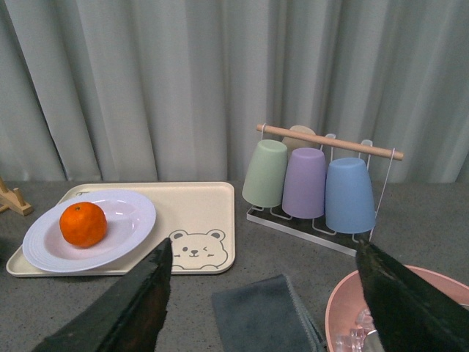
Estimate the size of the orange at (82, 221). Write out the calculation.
Physical size ≈ 7.9 cm
Edges: (76, 203), (90, 245)
Apparent size = sqrt((90 - 76)^2 + (245 - 203)^2) = 44 px
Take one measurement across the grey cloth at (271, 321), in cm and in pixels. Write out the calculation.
Physical size ≈ 12.3 cm
Edges: (220, 336), (307, 311)
Apparent size = sqrt((307 - 220)^2 + (336 - 311)^2) = 91 px
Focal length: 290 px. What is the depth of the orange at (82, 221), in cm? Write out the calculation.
Depth = focal length * physical size / apparent size = 290 * 7.9 / 44 = 52.1 cm
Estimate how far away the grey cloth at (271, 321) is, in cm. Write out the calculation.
Depth = focal length * physical size / apparent size = 290 * 12.3 / 91 = 39.2 cm
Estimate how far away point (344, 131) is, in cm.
68.8
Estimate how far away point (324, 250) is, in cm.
51.7
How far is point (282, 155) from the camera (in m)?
0.500
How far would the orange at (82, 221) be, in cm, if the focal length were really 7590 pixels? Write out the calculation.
Depth = focal length * physical size / apparent size = 7590 * 7.9 / 44 = 1362.8 cm
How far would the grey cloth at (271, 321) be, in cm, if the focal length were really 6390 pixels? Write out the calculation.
Depth = focal length * physical size / apparent size = 6390 * 12.3 / 91 = 863.7 cm
